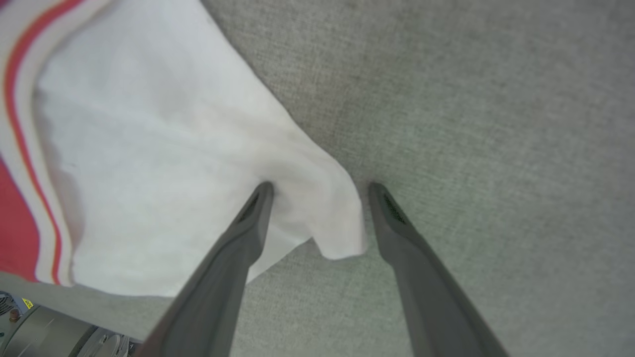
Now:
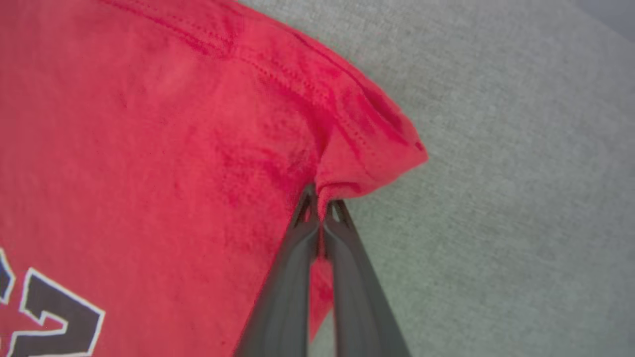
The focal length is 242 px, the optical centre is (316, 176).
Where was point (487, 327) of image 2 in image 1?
out of view
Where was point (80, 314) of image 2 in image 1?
out of view
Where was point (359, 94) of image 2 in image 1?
moved
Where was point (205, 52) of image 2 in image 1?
out of view
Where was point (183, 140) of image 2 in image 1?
out of view
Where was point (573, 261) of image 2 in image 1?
out of view
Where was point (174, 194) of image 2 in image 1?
out of view
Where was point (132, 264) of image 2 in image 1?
out of view
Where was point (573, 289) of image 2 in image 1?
out of view
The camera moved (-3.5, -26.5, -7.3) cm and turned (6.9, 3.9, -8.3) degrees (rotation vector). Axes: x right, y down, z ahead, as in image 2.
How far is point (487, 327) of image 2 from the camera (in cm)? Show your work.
In image 1: out of view, so can't triangulate
Estimated depth ≈ 11.6 cm
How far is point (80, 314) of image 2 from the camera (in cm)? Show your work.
In image 1: out of view, so can't triangulate
Estimated depth ≈ 11.1 cm
